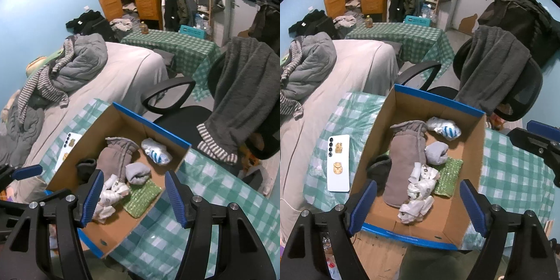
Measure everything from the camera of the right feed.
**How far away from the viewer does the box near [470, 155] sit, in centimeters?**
30

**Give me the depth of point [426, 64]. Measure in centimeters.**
57

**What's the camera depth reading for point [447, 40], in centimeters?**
131

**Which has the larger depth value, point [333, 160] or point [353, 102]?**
point [353, 102]

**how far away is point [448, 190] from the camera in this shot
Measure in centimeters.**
31

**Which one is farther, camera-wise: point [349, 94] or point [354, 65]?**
point [354, 65]

